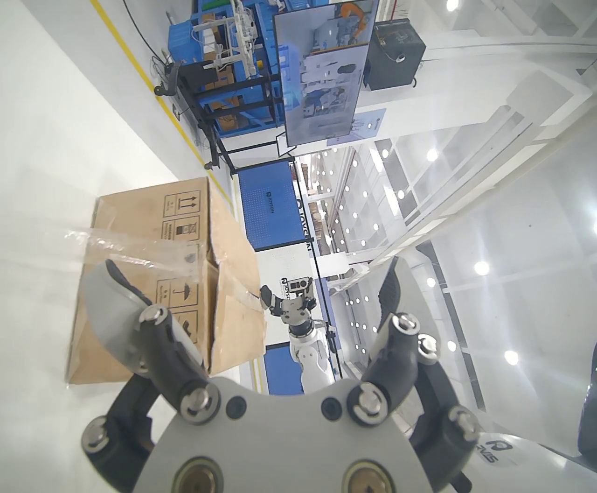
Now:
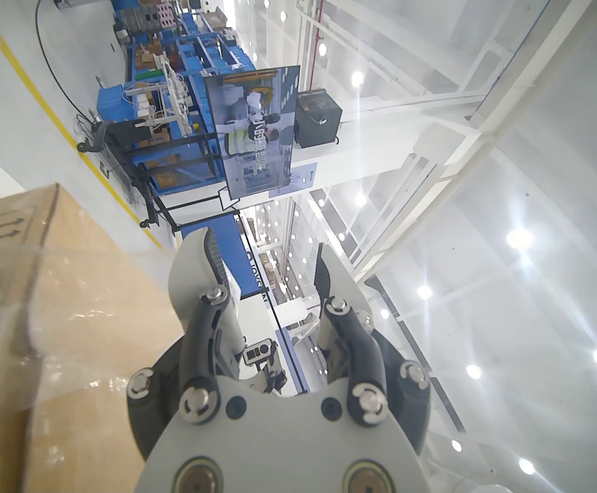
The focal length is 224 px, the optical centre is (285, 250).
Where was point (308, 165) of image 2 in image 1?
[375, 112]
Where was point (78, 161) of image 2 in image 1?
[155, 104]
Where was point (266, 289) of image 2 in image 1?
[311, 239]
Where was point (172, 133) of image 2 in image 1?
[236, 73]
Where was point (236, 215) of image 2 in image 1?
[291, 162]
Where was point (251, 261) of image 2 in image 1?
[300, 209]
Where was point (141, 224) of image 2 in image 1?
[205, 166]
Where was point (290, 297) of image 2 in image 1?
[334, 250]
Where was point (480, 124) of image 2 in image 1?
[593, 83]
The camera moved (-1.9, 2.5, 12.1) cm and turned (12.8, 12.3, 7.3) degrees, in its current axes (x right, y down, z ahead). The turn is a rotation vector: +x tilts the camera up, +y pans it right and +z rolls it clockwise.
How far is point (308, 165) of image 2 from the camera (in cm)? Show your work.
Same point in image 1: (375, 112)
Lens distortion: small
With the camera's turn undone = (375, 112) rotated by (-12.8, -12.3, -7.3) degrees = (304, 173)
Shift in y = 173 - 165 = 8 px, too small to triangulate
Depth ≈ 347.3 cm
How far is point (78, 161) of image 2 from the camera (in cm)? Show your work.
Same point in image 1: (155, 104)
Lens distortion: too large to triangulate
Depth ≈ 151.6 cm
